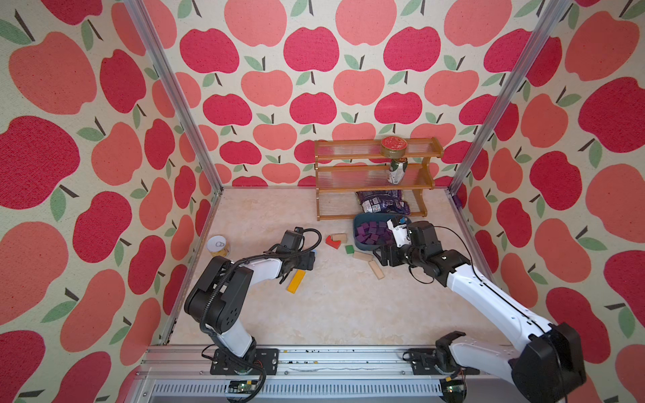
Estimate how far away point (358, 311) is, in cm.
86.2
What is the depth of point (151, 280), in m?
0.80
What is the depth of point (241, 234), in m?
1.06
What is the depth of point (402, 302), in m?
0.88
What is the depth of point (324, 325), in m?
0.83
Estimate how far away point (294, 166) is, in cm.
117.2
